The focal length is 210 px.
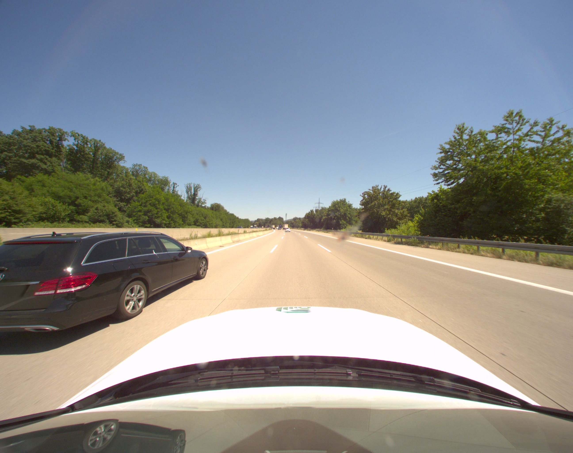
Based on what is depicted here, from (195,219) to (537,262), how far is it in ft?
267

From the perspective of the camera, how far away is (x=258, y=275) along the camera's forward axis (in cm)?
698

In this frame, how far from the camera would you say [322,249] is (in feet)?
48.3

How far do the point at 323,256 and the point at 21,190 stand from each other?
122ft

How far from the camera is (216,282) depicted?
243 inches

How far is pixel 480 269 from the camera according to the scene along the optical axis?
732cm

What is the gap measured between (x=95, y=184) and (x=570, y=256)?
62.1m

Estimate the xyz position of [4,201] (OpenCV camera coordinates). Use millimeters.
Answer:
(-30763, -2540, 23019)

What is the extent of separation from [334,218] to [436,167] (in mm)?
50020

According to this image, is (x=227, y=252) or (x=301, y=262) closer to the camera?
(x=301, y=262)

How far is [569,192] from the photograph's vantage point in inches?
484

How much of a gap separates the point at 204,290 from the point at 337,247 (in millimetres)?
11680

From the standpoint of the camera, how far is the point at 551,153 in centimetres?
1327

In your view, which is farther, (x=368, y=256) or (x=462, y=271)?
(x=368, y=256)

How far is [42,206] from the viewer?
3054cm

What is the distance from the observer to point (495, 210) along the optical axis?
1516 centimetres

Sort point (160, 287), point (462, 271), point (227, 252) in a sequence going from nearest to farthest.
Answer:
point (160, 287) → point (462, 271) → point (227, 252)

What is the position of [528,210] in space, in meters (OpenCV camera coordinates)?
(14.27, -0.86, 12.88)

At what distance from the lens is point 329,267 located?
789cm

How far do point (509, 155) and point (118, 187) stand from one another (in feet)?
193

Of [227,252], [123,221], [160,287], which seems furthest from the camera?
[123,221]

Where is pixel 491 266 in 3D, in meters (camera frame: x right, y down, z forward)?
(7.23, 1.47, 7.69)

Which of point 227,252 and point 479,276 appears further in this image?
point 227,252
